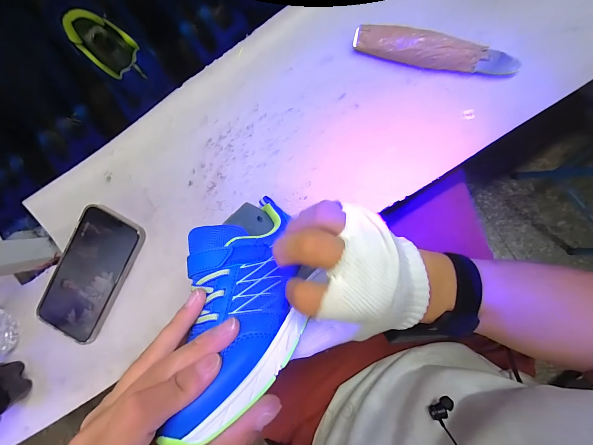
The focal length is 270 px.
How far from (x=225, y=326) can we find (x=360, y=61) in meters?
0.300

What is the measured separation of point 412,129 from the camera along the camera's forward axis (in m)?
0.303

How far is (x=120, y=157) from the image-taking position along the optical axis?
1.101ft

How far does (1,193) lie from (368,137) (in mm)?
579

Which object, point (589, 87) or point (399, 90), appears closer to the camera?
point (399, 90)

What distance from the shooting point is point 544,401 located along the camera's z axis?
0.214 metres

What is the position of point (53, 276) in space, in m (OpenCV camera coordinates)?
(-0.305, 0.068, 0.338)

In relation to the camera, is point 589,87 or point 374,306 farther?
point 589,87

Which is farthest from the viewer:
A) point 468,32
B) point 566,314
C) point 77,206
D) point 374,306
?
point 77,206

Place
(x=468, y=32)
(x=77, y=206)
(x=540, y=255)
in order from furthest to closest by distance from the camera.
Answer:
(x=540, y=255)
(x=77, y=206)
(x=468, y=32)

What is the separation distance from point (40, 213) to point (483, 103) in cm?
53.7

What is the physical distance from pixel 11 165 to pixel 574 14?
0.770 m

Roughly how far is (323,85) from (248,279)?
0.764ft

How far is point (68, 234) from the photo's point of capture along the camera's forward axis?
0.333 metres

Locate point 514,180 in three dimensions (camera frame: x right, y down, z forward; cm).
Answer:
(79.4, -15.4, 98.8)

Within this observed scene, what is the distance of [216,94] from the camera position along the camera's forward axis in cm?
32.2

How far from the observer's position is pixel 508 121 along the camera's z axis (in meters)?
0.285

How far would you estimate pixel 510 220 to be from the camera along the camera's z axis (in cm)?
99.4

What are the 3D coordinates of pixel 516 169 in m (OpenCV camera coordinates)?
(0.797, -0.190, 0.981)

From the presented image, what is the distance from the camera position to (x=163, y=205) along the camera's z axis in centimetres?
33.4

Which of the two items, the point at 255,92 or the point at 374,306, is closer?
the point at 374,306

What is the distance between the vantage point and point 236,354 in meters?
0.176

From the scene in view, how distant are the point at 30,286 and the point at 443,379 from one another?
0.526m
